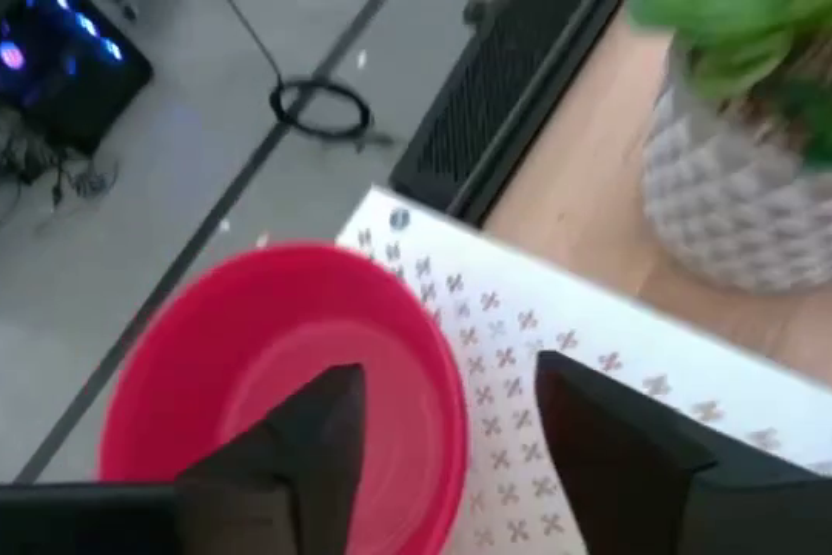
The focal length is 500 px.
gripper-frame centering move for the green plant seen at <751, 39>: Right 12.3 cm / up 7.8 cm.
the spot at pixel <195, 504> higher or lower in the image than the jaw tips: Lower.
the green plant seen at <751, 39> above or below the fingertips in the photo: Above.
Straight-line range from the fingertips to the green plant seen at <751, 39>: 18.4 cm.
